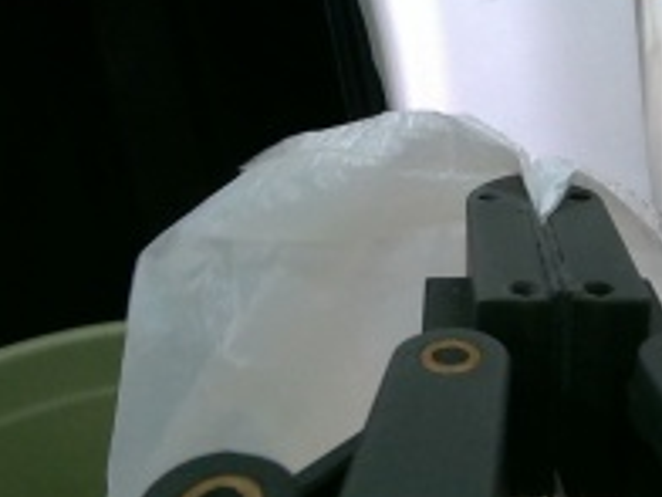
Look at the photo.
<question>Can you measure the point at x=477, y=404 to the point at x=633, y=339 (m)?</question>
<answer>0.02</answer>
<question>Can you measure the point at x=531, y=434 to the point at x=427, y=76 (m)?</question>
<answer>1.93</answer>
<question>Can you measure the point at x=569, y=133 to the point at x=589, y=106 (m)?</question>
<answer>0.09</answer>
<question>Distance of the point at x=569, y=133 from camera < 3 m?</question>
<answer>Yes</answer>
<question>Along the viewing direction, how far away is the point at x=531, y=434 (m)?</question>
<answer>0.08</answer>
